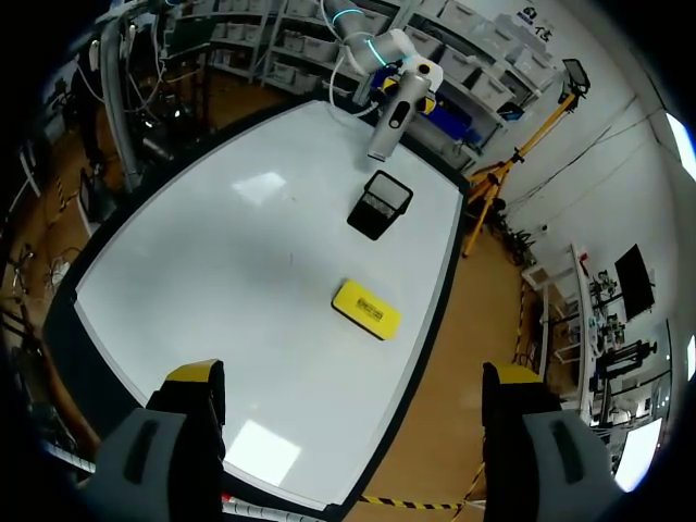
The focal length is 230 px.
approx. length of the yellow eraser: 11.0 cm.
the yellow eraser depth: 34.5 cm.
